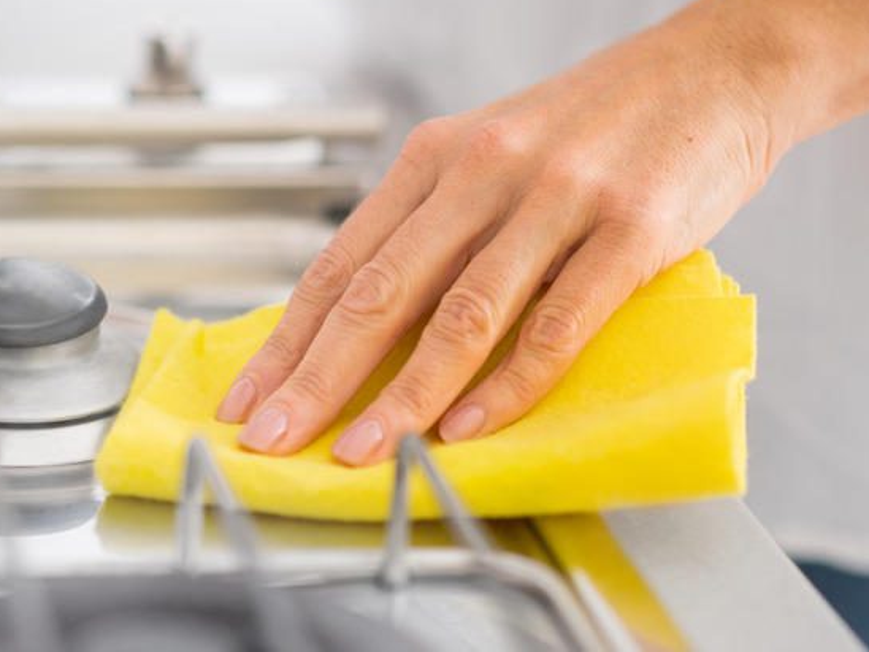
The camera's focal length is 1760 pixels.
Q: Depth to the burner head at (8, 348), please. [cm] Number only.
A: 51.2
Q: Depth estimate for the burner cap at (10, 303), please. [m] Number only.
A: 0.515
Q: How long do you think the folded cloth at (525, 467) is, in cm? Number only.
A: 17.2
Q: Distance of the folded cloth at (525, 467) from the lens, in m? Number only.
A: 0.463
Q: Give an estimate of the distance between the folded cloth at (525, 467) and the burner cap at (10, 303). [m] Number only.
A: 0.160
